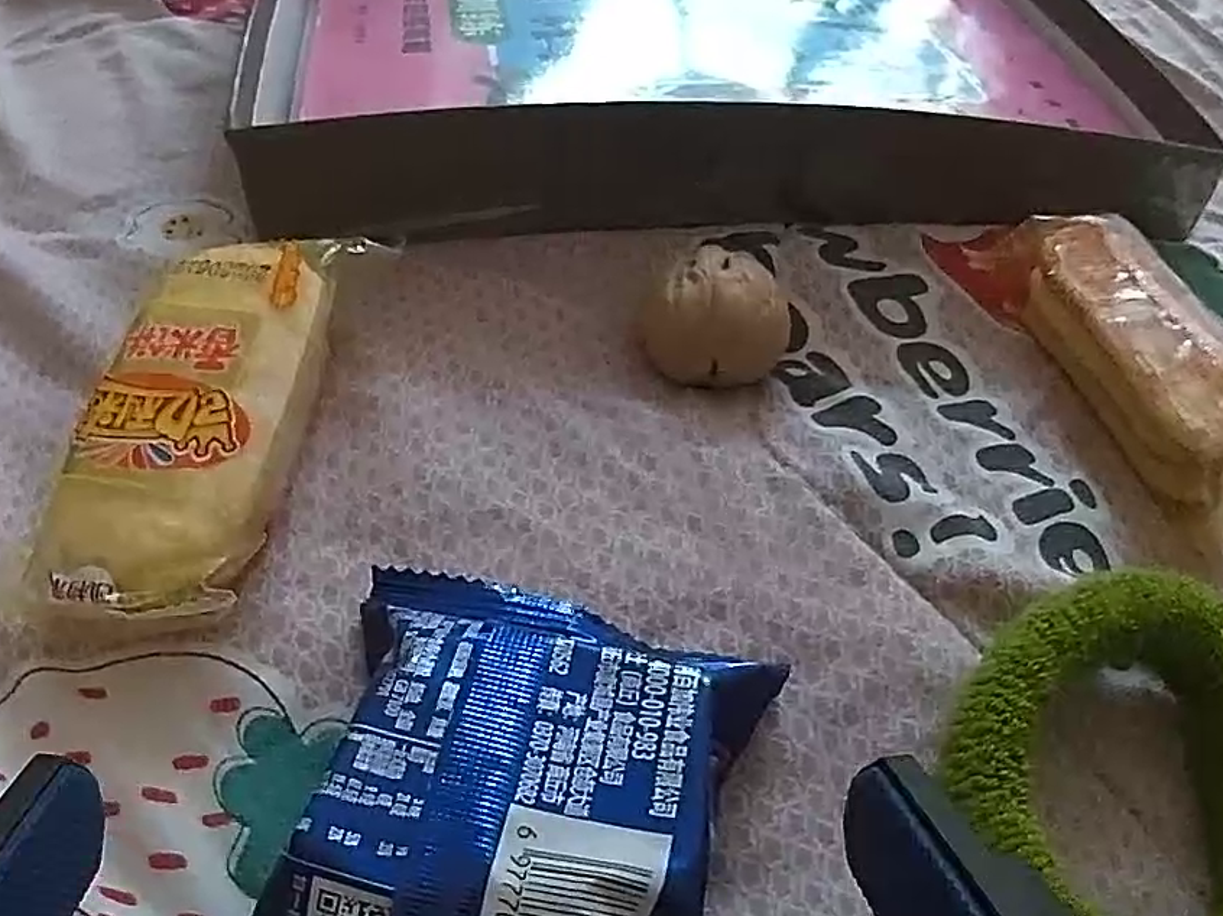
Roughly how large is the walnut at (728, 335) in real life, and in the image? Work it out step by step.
Physical span ≈ 3.0 cm
Opposite edges: (665, 272), (766, 373)
Span in pixels = √((766 - 665)² + (373 - 272)²) = 143 px
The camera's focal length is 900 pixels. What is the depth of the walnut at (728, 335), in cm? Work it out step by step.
Depth = focal length · physical span / span in pixels = 900 · 3.0 / 143 = 18.9 cm
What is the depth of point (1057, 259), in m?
0.175
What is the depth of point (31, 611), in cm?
14.5
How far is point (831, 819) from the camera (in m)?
0.126
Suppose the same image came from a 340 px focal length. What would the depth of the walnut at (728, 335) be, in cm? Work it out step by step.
Depth = focal length · physical span / span in pixels = 340 · 3.0 / 143 = 7.1 cm
